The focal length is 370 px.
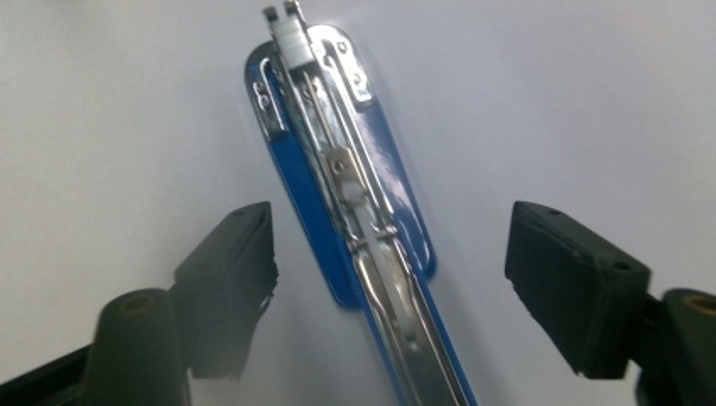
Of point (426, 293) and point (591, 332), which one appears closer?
point (591, 332)

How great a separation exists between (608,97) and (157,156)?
229 mm

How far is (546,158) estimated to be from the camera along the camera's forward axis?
7.01 inches

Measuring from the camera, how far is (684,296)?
63 mm

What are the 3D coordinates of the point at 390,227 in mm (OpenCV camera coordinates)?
(13, 10, 143)

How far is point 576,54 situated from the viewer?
0.189 meters

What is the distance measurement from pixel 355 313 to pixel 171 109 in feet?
0.459

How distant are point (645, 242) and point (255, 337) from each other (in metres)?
0.184

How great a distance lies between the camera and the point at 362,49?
194 mm

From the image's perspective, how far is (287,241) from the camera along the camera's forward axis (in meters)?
0.174

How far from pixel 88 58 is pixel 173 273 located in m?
0.129

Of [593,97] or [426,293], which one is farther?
[593,97]

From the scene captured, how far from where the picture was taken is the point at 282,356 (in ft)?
0.538

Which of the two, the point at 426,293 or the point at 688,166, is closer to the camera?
the point at 426,293

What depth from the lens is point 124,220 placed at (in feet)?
0.587

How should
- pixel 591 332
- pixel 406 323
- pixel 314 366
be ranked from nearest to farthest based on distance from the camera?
1. pixel 591 332
2. pixel 406 323
3. pixel 314 366

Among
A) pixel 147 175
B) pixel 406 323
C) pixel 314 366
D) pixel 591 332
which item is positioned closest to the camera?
pixel 591 332

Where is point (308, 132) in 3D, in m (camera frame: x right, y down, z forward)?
(-0.021, -0.030, 0.158)

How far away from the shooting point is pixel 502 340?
162 mm

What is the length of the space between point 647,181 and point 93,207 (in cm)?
26.9

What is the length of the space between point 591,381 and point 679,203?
92 millimetres

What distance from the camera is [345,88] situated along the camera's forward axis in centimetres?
17.3

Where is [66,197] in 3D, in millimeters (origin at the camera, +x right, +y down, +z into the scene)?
(-145, -3, 182)
